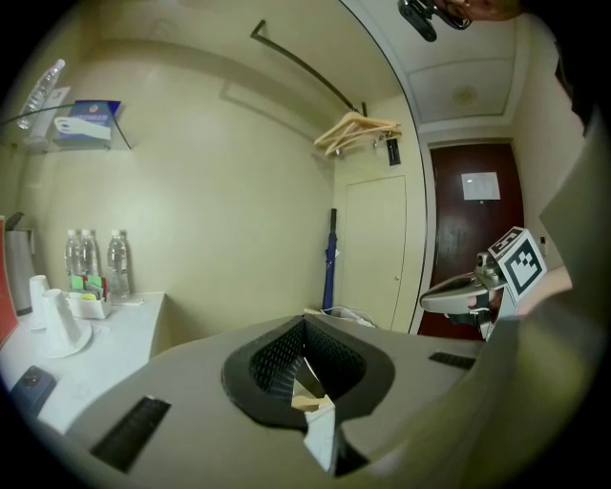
From where the camera is, is the spot at pixel <195, 215> the more distant one compared to the spot at pixel <295, 252>?
(A) Yes (B) No
(B) No
